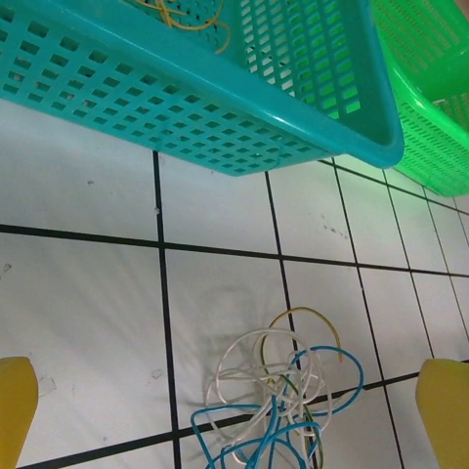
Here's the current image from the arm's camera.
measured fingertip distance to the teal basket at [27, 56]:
0.139 m
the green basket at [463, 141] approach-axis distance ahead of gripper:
0.274 m
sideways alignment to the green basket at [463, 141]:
right: 0.213 m
